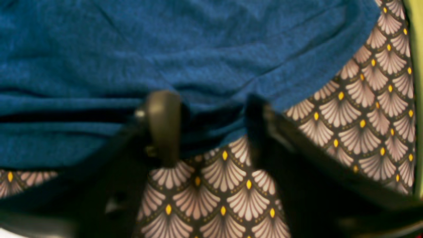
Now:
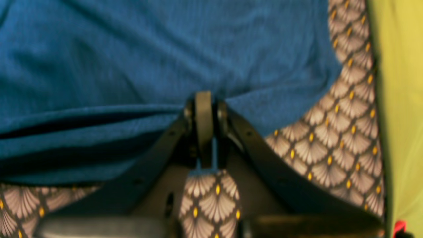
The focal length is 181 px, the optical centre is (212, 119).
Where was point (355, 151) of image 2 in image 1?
[390, 113]
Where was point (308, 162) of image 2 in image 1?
[335, 124]
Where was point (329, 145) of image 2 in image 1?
[364, 105]
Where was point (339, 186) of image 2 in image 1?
[372, 153]
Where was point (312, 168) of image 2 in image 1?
[340, 132]
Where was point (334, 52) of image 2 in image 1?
out of view
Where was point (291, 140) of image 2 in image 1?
[315, 101]
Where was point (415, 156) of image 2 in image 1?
out of view
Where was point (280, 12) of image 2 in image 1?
out of view
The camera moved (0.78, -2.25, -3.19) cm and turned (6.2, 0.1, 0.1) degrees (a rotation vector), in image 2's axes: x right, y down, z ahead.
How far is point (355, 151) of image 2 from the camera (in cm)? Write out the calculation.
In image 1: (390, 113)
Lens distortion: small
With the camera's turn undone = (390, 113) rotated by (-6.2, -0.1, -0.1) degrees = (390, 132)
Parallax in x = 390 - 355 = 35 px
Pixels from centre = 390 - 212 = 178 px
Depth = (focal length * move right - pixels from centre * move ahead) / parallax = (181 * 0.78 - 178 * (-3.19)) / 35 = (141.18 - (-567.82)) / 35 = 709 / 35 = 20.3 cm
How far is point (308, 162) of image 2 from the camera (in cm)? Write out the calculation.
In image 1: (335, 124)
Lens distortion: small
With the camera's turn undone = (335, 124) rotated by (-6.2, -0.1, -0.1) degrees = (336, 144)
Parallax in x = 336 - 308 = 28 px
Pixels from centre = 336 - 212 = 124 px
Depth = (focal length * move right - pixels from centre * move ahead) / parallax = (181 * 0.78 - 124 * (-3.19)) / 28 = (141.18 - (-395.56)) / 28 = 536.74 / 28 = 19.2 cm
